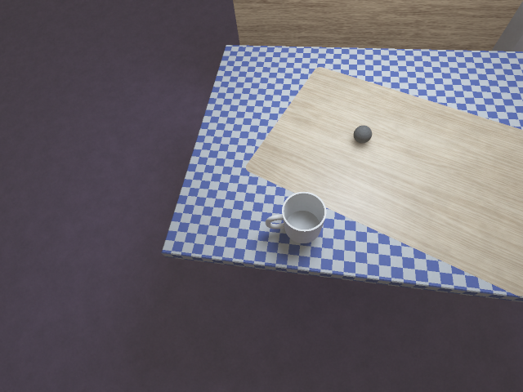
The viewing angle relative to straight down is 29°.
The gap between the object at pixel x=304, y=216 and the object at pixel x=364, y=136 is 7.8 in.
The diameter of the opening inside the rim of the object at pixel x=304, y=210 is 2.9 in.
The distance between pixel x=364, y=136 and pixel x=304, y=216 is 8.9 in.
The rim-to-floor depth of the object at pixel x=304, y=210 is 2.6 in.
